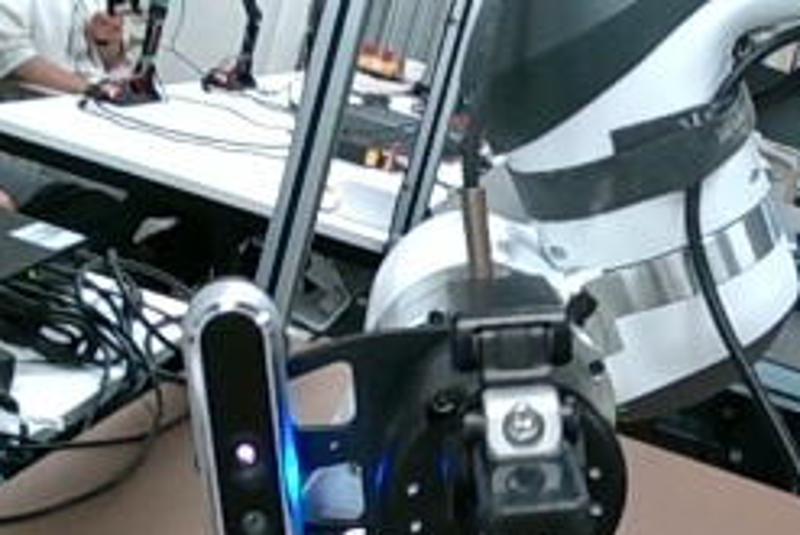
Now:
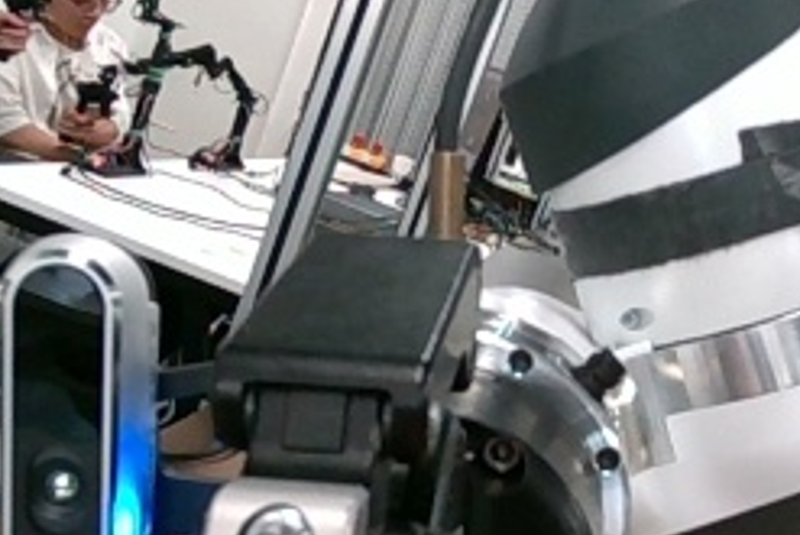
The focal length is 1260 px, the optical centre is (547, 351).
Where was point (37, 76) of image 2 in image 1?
[43, 9]
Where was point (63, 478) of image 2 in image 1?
moved
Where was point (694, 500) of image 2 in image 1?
moved
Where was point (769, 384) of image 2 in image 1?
moved
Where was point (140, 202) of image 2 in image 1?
[160, 130]
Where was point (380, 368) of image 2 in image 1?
moved
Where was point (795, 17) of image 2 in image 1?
moved
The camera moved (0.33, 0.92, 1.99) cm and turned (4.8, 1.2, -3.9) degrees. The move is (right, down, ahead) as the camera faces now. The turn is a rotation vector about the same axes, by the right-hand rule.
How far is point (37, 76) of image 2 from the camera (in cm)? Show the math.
Same point in image 1: (43, 9)
Lens distortion: small
Corrected for the turn = (43, 9) rotated by (-4.8, -1.2, 3.9) degrees = (43, 84)
Parallax in y = 84 - 76 = 8 px, too small to triangulate
Depth by eye ≈ 261.8 cm
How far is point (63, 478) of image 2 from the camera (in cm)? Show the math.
Same point in image 1: it moved, so can't triangulate
Depth by eye ≈ 18.4 cm
